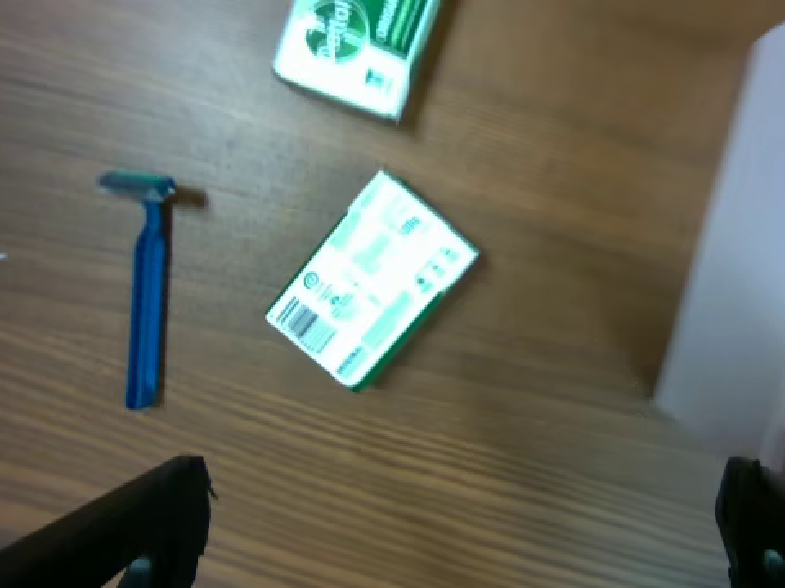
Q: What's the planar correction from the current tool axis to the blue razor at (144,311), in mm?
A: You'd move 153 millimeters left and 45 millimeters down.
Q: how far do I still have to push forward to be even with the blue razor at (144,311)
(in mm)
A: 151 millimeters more.
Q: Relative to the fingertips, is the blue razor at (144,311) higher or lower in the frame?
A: The blue razor at (144,311) is higher in the frame.
